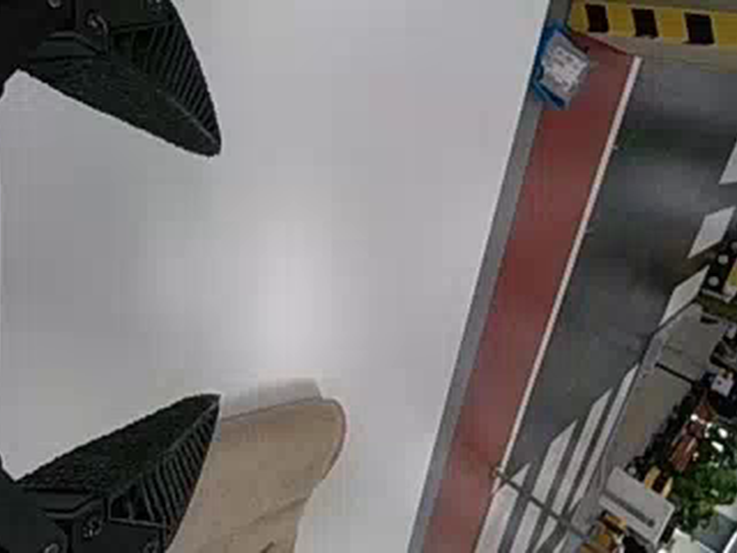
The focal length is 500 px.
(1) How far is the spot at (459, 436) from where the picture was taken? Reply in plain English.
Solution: 2.82 m.
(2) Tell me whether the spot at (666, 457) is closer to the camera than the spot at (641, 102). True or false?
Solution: false
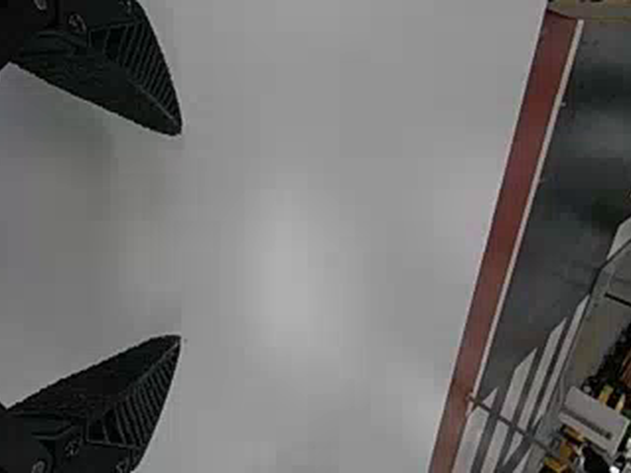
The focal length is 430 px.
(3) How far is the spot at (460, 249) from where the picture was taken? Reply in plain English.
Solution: 0.46 m.
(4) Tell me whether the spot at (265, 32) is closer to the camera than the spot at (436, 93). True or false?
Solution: true
